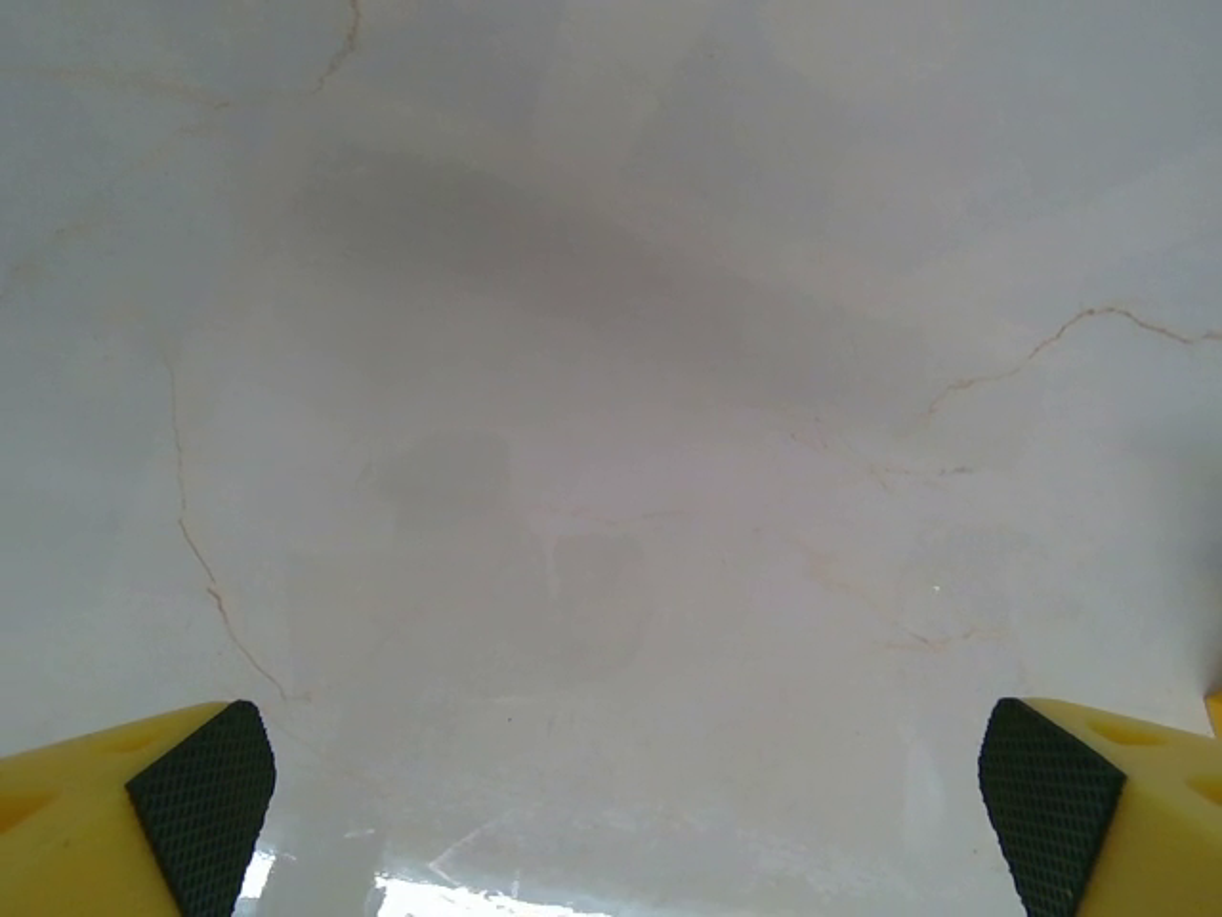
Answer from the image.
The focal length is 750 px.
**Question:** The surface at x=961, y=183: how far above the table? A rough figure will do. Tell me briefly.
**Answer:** It's 0 in up.

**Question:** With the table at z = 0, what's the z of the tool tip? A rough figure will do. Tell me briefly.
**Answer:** The drop is 4 in.

